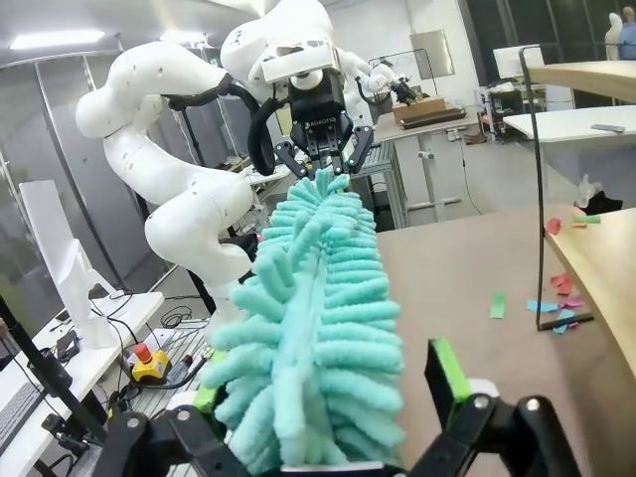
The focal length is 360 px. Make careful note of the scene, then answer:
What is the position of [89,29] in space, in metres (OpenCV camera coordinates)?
(-2.211, -2.117, 2.458)

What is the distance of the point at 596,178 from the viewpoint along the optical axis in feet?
8.170

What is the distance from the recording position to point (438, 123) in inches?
74.30

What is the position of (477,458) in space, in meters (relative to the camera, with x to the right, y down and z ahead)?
(0.166, 0.220, 0.304)

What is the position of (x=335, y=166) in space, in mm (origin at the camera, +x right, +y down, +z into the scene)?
(20, -102, 432)

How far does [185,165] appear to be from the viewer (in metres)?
0.701

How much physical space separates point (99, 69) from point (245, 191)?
338.5 centimetres

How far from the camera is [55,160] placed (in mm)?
2444

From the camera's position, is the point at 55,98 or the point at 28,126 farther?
the point at 55,98

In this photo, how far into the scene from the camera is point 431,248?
72.0 cm

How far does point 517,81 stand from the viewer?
4.161m

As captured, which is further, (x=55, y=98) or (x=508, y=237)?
(x=55, y=98)

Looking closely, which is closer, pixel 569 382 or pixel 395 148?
pixel 569 382

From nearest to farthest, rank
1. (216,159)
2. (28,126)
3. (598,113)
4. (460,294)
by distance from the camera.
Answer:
(460,294)
(598,113)
(28,126)
(216,159)

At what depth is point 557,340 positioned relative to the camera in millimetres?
396

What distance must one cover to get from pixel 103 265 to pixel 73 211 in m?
0.612

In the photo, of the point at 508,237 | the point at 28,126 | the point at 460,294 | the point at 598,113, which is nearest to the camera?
the point at 460,294

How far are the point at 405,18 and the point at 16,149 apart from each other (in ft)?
19.173

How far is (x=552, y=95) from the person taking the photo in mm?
3818

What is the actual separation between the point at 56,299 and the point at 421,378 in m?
2.916

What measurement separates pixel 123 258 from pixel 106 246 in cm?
23.2

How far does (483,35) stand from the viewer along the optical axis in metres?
5.182

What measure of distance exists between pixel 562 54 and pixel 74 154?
7.236m
